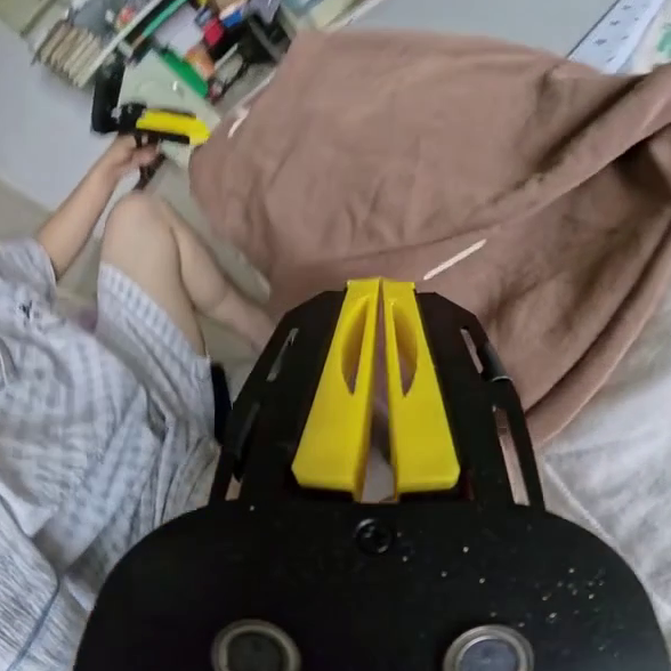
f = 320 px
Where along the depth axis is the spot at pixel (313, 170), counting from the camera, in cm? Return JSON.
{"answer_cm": 42.5}
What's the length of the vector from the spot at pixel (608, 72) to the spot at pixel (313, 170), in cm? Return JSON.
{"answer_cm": 44.3}
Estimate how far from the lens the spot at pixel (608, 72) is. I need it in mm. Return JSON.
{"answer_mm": 216}
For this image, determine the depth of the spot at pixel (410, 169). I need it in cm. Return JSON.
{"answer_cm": 34.2}
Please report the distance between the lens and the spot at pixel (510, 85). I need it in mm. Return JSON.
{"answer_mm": 278}
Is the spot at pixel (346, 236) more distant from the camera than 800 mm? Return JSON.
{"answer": false}
